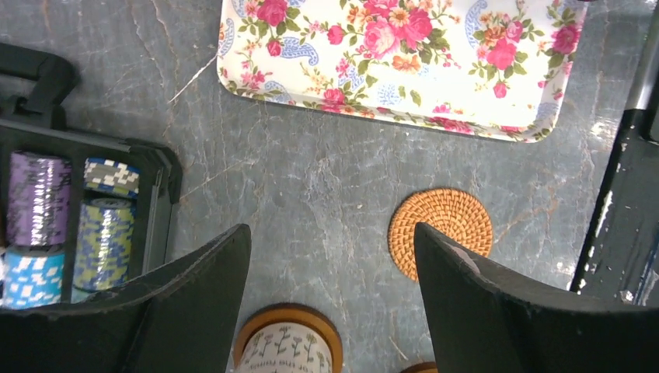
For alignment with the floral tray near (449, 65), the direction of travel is right.
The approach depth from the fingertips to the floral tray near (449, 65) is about 19 centimetres.
